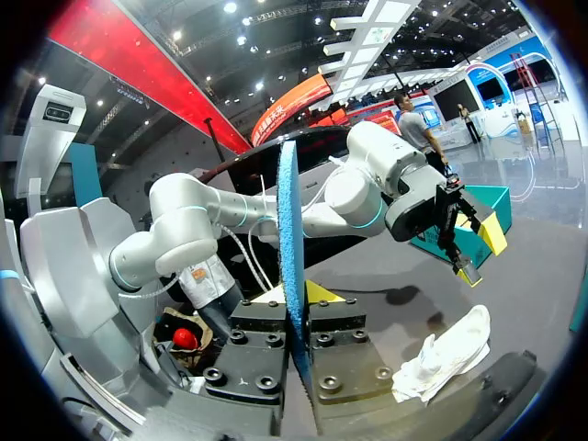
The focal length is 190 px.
Question: what is distance between the point at (275, 152) and the insole at (292, 277)
(A) 1.41 m
(B) 2.67 m
(C) 0.74 m
Answer: (B)

Question: Give the depth of the insole at (292, 277) relative to the camera.
(A) 0.13 m
(B) 0.09 m
Answer: (B)

Question: Compute the norm of the vector from the point at (269, 149) to the point at (179, 141).
(A) 5.15 m
(B) 11.17 m
Answer: (A)

Question: Which one is closer to the lens, the point at (179, 141) or the point at (307, 156), in this image?
(A) the point at (179, 141)
(B) the point at (307, 156)
Answer: (B)

Question: How far does the point at (175, 159) sit from the point at (164, 117)?
(A) 2.92 m
(B) 1.56 m
Answer: (B)

Question: Figure out whether the point at (237, 118) or the point at (175, 159) is nearer the camera.
(A) the point at (237, 118)
(B) the point at (175, 159)
Answer: (B)

Question: Is the point at (269, 149) less than 5.1 m away from where the picture was taken?
(A) Yes
(B) No
Answer: (A)

